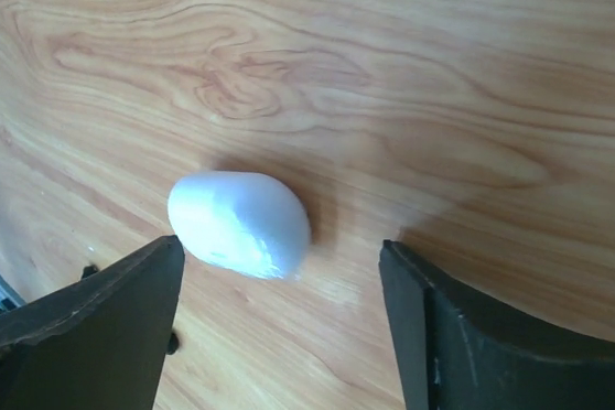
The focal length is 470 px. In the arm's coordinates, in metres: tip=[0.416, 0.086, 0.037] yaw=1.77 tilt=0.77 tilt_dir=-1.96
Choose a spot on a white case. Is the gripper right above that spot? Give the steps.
White case: at (240, 223)
Going straight down, the gripper lands at: (313, 228)
Offset right in the picture ≈ -0.017 m
Offset up in the picture ≈ 0.003 m
Picture right, in the arm's axes = (cos(yaw), sin(yaw)) = (cos(1.77), sin(1.77)) = (-0.198, 0.980)
Picture up, in the arm's axes = (-sin(yaw), cos(yaw)) = (-0.980, -0.198)
Move = offset right × picture right + offset up × picture up = -0.017 × (-0.198, 0.980) + 0.003 × (-0.980, -0.198) = (0.000, -0.017) m
Goal = tip + move = (0.416, 0.086) + (0.000, -0.017) = (0.416, 0.069) m
Distance to move = √(0.000² + (-0.017)²) = 0.017 m
Lined up (within 0.02 m)? 0.017 < 0.02, so yes
